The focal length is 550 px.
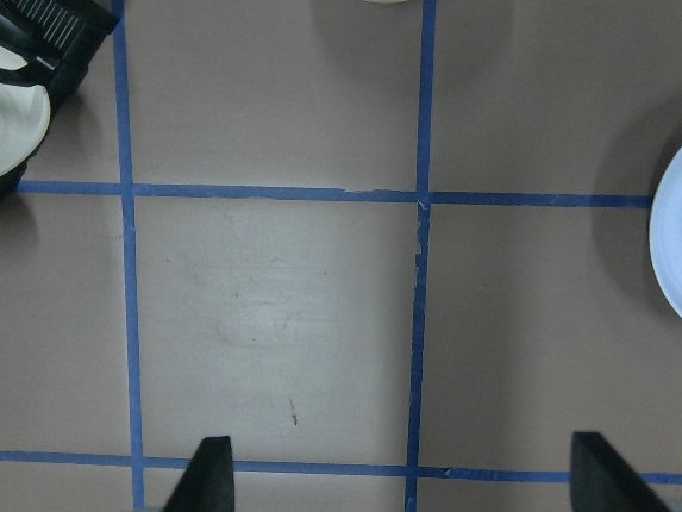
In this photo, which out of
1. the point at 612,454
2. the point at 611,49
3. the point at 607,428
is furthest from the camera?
the point at 607,428

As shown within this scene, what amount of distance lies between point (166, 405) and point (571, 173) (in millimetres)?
391

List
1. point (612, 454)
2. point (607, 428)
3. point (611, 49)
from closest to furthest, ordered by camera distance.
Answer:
1. point (612, 454)
2. point (611, 49)
3. point (607, 428)

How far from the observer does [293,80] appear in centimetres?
43.1

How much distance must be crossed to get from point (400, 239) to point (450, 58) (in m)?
0.146

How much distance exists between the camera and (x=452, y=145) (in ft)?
1.423

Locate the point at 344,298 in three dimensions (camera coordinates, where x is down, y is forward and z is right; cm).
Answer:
(3.5, 46.0, 0.3)

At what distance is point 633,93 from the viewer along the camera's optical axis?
0.420 meters

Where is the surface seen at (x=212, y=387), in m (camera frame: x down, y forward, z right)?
(0.113, 0.479, -0.110)

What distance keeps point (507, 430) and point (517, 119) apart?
0.261 meters

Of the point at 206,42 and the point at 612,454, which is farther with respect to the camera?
the point at 206,42

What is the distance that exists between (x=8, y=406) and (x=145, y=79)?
0.308 meters

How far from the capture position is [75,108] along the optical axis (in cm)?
44.3

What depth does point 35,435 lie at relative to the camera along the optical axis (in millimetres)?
495

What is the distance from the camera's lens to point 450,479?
483mm

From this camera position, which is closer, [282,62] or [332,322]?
[282,62]

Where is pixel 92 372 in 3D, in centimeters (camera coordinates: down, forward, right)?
(10.0, 48.2, -21.4)

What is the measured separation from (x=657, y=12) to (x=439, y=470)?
1.345 feet

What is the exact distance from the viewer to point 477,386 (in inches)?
18.41

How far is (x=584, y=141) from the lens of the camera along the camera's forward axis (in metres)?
0.428

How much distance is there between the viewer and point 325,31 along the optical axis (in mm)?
423

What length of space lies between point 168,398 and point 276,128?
0.816 feet

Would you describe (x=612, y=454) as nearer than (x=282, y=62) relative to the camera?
Yes
